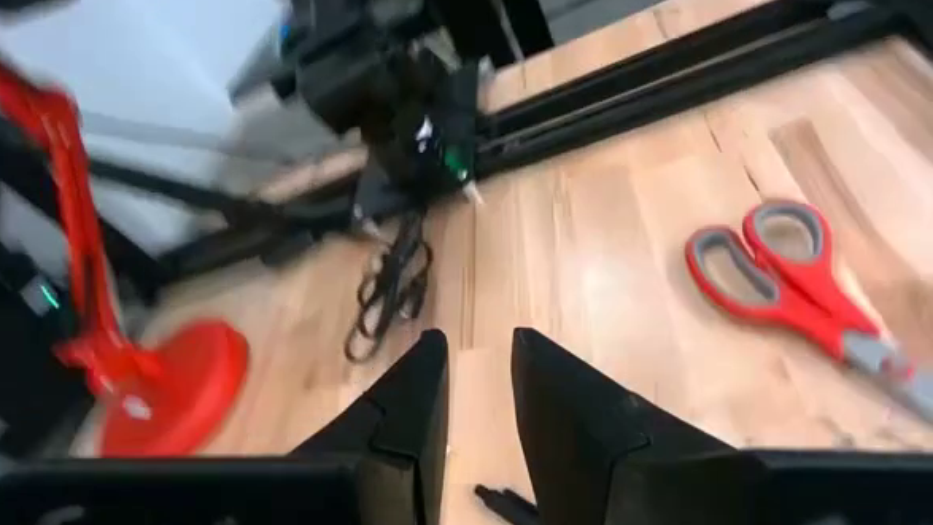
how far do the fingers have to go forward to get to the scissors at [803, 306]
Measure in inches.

about 5.1 inches

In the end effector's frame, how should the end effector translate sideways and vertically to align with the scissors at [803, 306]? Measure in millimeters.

right 169 millimeters and down 53 millimeters

